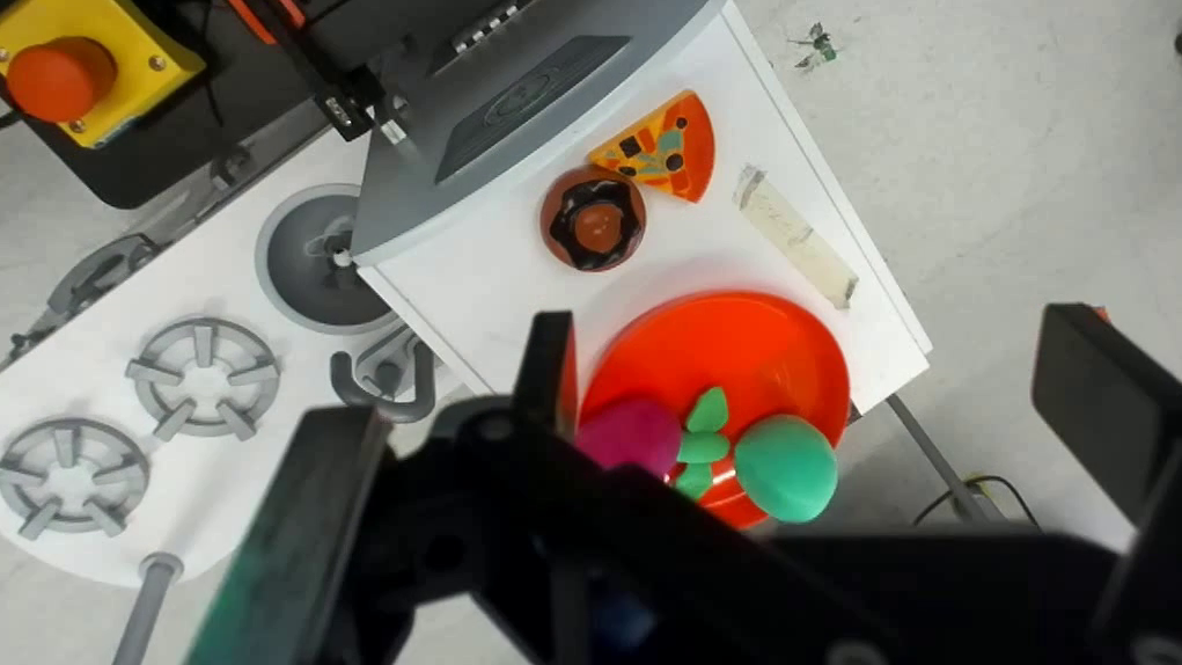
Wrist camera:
Verify: width of the green plushie at [785, 469] > 4cm? (Y/N) -> Y
Guess how far the toy donut at [594, 219] is from the lens. Use cm. Digits only. -> 46.7
Not the pixel distance, the real one: how far is the pizza slice at [663, 146] from the toy donut at [594, 219]? Use cm. Digits only. -> 5.6
Could you estimate how far the plate at [727, 330] is from the camera? Use cm. Digits only. -> 54.0
